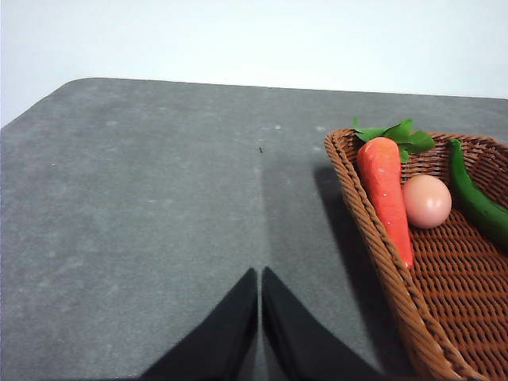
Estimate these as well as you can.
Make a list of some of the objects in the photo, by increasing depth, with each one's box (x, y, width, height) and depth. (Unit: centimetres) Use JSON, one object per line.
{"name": "brown wicker basket", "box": [325, 129, 183, 251], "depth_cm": 25.5}
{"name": "pink egg", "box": [402, 175, 50, 54], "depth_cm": 31.2}
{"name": "green cucumber", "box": [450, 139, 58, 113], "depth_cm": 31.8}
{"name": "orange carrot", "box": [357, 137, 57, 131], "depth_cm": 33.3}

